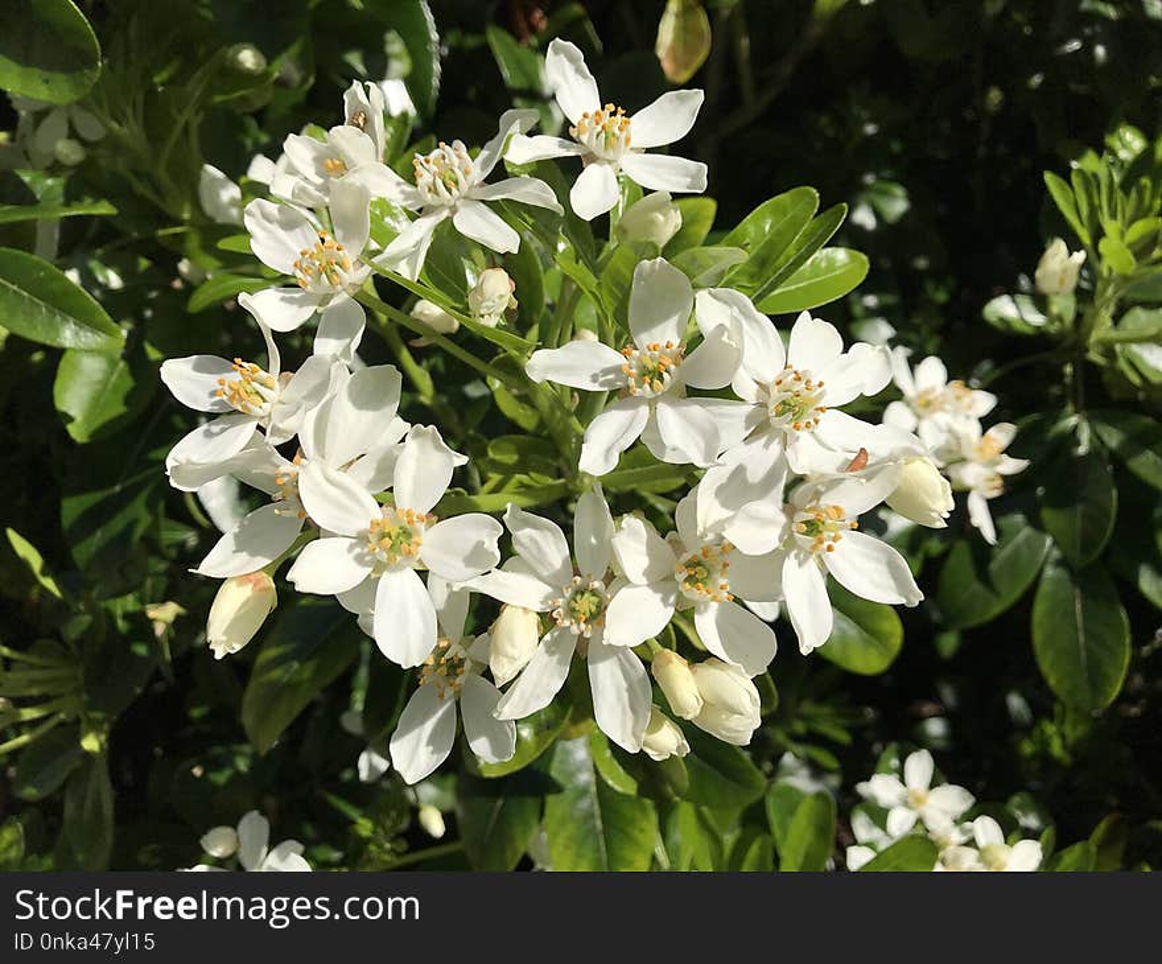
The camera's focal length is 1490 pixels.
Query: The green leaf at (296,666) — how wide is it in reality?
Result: 0.6 inches
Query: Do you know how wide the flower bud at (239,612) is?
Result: 0.3 inches
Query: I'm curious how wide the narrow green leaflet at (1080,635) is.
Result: 0.8 inches
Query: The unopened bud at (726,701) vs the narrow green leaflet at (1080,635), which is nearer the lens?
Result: the unopened bud
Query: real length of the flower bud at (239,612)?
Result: 0.6 inches
